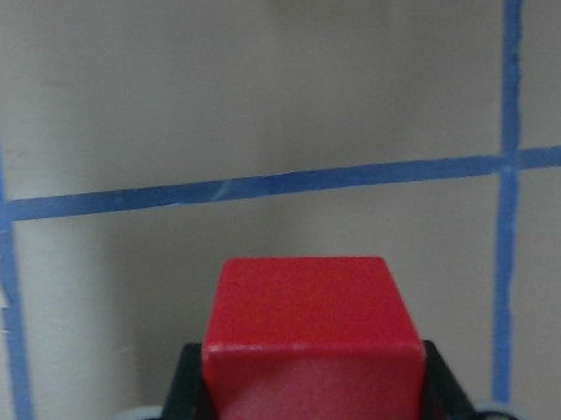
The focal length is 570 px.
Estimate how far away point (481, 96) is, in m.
0.269
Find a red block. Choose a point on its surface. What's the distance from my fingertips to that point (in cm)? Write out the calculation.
Where the fingertips would meet: pixel (305, 373), depth ≈ 16.0 cm
Red block: pixel (313, 354), depth ≈ 12.9 cm
Forward = object depth - fingertip depth = 12.9 - 16.0 = -3.1 cm
Right of the fingertips ≈ 0.0 cm
Down from the fingertips ≈ -1.5 cm
Total distance = √(forward² + right² + down²) = √((-3.1)² + 0.0² + (-1.5)²) = 3.4 cm
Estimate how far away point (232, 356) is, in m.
0.129
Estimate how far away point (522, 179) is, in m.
0.276
